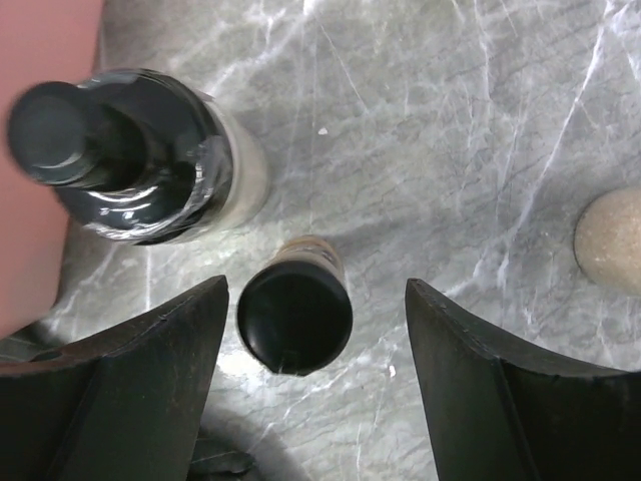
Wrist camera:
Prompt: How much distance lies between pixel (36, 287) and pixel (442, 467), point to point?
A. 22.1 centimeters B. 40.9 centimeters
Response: A.

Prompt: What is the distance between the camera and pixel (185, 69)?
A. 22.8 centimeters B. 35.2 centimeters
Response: A.

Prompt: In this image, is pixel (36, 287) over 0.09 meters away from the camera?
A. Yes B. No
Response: A.

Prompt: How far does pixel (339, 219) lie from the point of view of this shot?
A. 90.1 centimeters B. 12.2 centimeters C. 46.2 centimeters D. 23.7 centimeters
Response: D.

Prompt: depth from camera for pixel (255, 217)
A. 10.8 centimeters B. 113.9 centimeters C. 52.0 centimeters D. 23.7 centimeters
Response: D.

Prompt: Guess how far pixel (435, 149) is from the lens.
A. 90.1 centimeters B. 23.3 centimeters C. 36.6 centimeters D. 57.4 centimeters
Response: B.

